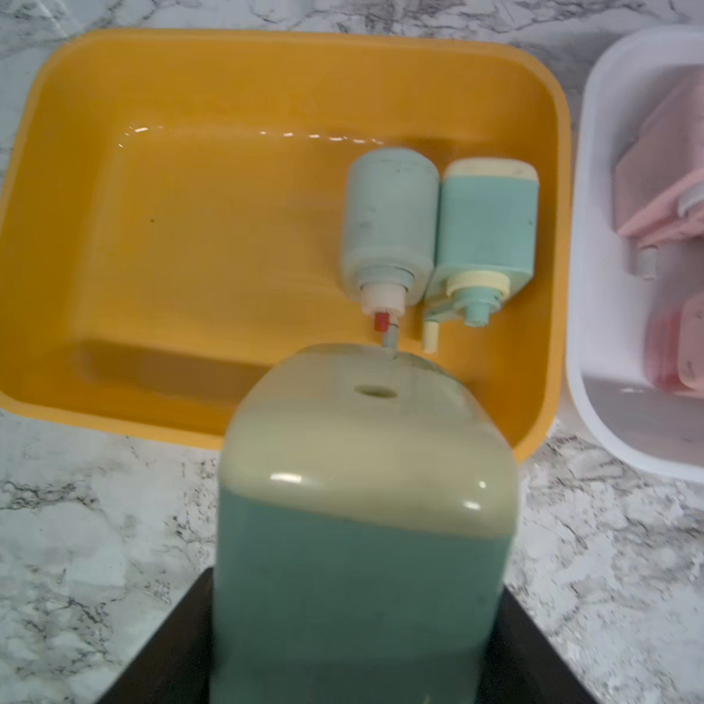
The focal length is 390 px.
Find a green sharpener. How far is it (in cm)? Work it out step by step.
Location: (364, 488)
Edges: (217, 521), (513, 532)
Apparent span = sqrt((513 - 217)**2 + (532 - 521)**2) = 296 px
Actual span ~ 4.7 cm
Depth = focal length * actual span / apparent span = 390 * 4.7 / 296 = 6.2 cm
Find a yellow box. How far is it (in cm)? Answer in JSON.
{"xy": [17, 243], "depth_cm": 26.5}
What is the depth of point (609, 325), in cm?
27.3
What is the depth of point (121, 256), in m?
0.311
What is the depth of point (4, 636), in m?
0.281
